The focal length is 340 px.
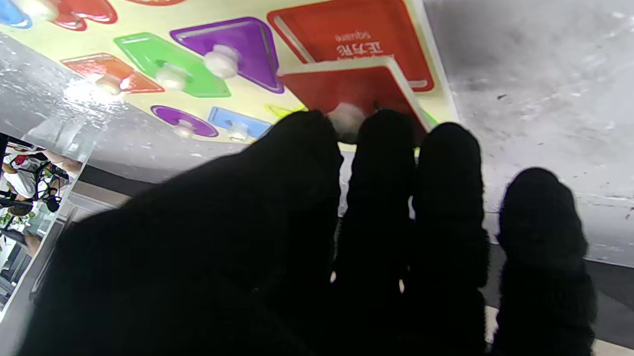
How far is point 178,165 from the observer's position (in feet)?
1.54

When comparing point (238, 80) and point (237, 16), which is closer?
point (237, 16)

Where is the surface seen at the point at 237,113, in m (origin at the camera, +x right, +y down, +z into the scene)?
(-0.049, -0.041, 0.210)

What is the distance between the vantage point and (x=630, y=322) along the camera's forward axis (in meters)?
0.31

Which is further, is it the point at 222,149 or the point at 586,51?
the point at 222,149

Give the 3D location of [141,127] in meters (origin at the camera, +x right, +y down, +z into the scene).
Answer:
(-0.169, -0.049, 0.329)

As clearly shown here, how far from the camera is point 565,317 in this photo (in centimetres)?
9.7

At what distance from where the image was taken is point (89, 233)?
0.190 feet

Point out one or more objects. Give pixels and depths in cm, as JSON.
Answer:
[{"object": "purple triangle", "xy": [235, 53], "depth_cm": 14.4}]

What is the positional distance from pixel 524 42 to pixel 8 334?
1125 mm

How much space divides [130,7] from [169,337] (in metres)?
0.13

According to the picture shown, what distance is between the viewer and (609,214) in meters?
0.21

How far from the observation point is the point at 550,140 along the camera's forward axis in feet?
0.49

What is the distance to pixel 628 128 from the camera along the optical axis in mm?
125

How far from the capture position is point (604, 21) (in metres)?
0.09

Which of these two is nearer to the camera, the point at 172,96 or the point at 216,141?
the point at 172,96

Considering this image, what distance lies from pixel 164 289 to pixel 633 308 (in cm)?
43.7

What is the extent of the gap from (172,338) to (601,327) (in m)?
0.43
